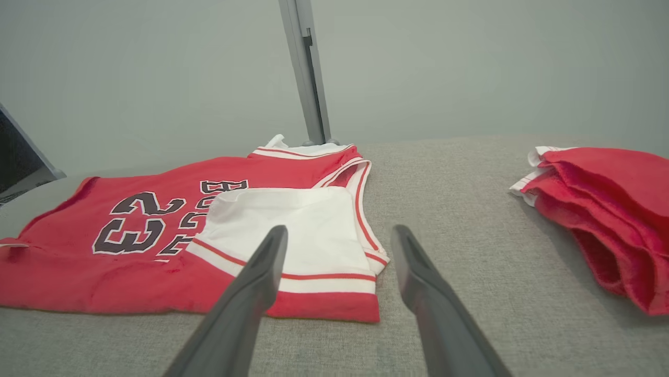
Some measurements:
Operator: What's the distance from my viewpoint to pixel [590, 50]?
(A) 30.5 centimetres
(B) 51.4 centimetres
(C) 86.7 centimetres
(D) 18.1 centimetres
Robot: B
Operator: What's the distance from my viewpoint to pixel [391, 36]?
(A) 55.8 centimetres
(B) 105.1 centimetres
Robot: A
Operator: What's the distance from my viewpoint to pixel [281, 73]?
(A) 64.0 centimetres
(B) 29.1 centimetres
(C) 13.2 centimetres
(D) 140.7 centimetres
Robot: A
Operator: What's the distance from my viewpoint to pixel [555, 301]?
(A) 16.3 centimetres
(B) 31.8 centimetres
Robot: A
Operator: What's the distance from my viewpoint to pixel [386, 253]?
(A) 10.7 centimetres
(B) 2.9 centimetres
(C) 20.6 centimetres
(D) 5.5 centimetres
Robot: C
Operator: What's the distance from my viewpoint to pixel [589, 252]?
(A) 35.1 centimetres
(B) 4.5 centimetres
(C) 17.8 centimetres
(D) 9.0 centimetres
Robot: C
